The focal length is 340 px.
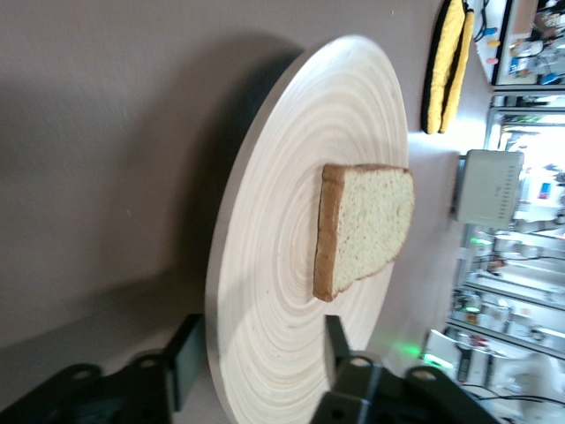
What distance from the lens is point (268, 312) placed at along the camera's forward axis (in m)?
0.228

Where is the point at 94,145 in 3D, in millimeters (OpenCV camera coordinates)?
(-78, -29, 140)

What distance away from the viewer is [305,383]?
10.88 inches

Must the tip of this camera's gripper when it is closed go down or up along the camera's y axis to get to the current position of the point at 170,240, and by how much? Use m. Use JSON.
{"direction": "up", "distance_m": 0.049}

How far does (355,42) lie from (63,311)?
0.213 m

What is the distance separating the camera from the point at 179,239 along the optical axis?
185mm

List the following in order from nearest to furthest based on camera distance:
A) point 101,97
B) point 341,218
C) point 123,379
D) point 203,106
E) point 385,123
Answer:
point 123,379
point 101,97
point 203,106
point 341,218
point 385,123

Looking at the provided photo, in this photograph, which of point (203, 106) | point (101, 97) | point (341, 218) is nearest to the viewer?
point (101, 97)

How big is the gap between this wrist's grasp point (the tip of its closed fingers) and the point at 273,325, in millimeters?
73

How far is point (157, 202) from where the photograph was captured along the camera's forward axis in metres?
0.170

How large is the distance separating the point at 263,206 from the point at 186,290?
6.5 centimetres

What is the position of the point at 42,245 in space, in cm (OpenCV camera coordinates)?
(-9.3, 1.1, 13.0)

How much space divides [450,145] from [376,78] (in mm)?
716

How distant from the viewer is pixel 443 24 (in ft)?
1.773

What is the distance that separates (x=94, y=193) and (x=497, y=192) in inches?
46.52

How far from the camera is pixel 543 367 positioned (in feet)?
3.482

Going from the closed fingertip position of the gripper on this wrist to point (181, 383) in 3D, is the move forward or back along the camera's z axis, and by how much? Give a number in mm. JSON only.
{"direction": "back", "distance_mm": 39}

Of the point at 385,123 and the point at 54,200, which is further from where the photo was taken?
the point at 385,123

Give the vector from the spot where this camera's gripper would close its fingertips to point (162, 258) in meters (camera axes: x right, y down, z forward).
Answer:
(-0.054, -0.040, 0.014)

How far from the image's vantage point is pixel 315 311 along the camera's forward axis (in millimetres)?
289

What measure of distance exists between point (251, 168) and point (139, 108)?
56 millimetres

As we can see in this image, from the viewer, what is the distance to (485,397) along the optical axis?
110.1 centimetres

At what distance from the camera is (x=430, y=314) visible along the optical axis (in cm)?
116.7

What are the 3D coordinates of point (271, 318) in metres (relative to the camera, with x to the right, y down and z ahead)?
(-0.009, 0.070, 0.233)

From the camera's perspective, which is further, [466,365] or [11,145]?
[466,365]

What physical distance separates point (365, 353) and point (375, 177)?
198mm

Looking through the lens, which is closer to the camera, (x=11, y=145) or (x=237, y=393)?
(x=11, y=145)
